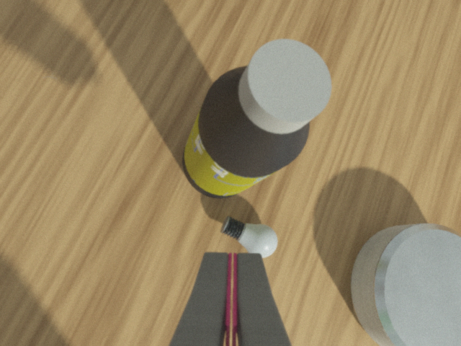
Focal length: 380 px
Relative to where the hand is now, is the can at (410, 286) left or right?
right
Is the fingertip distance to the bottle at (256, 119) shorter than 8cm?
yes
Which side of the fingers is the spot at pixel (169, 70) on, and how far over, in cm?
4.4cm left
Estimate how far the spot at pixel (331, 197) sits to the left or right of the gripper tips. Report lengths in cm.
6.8cm right
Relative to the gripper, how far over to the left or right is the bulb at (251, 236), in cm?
1.1cm right
